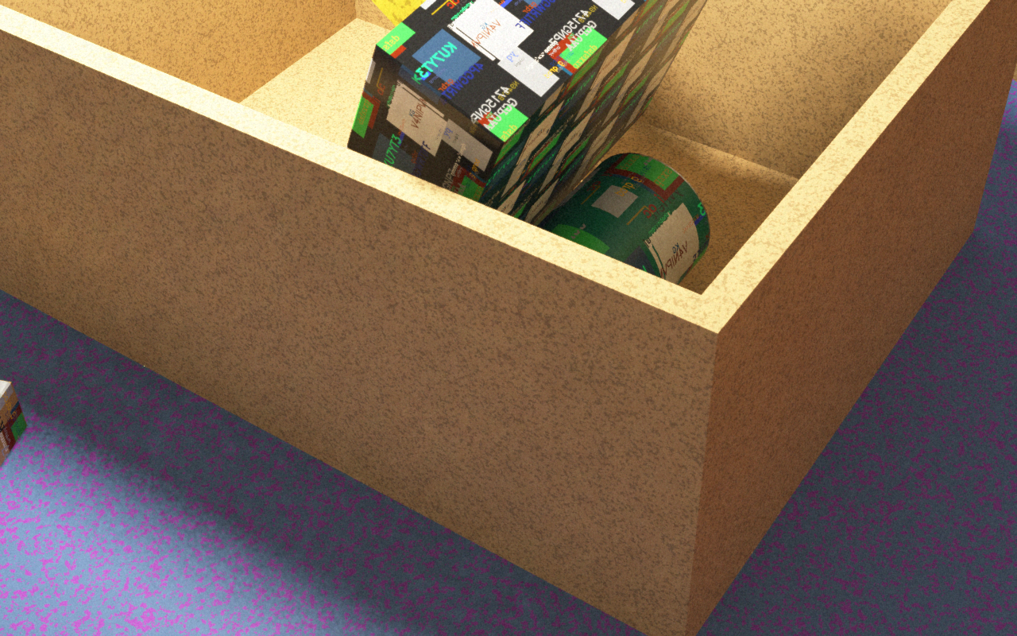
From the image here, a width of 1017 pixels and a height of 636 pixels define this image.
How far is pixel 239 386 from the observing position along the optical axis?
634 millimetres

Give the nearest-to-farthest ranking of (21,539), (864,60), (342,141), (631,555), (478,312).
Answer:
(478,312), (631,555), (21,539), (864,60), (342,141)

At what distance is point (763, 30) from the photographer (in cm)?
72.1

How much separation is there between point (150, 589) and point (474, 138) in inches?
9.23

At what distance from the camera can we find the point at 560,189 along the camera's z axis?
66.4 centimetres

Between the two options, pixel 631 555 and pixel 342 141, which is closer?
pixel 631 555

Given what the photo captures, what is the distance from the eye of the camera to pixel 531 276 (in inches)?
18.69

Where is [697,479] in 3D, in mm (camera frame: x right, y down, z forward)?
(64, 54, 487)

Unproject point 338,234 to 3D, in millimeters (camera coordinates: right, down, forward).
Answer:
(-61, -30, 524)

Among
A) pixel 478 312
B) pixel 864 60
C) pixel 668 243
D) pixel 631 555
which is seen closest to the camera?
pixel 478 312

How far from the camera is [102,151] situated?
1.916 feet

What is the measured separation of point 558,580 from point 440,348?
0.373 feet

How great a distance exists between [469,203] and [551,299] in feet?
0.14

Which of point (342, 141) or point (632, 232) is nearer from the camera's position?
point (632, 232)

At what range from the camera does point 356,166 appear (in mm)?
504

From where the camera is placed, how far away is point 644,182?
0.66 metres

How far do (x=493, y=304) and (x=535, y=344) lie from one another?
20mm

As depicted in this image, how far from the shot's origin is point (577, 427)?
1.671ft

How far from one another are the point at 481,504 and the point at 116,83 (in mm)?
214

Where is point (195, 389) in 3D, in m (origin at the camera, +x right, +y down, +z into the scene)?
(-0.142, 0.032, 0.660)

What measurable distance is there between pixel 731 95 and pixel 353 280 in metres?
0.30

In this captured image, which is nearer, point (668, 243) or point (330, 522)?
point (330, 522)

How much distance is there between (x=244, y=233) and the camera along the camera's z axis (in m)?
0.56
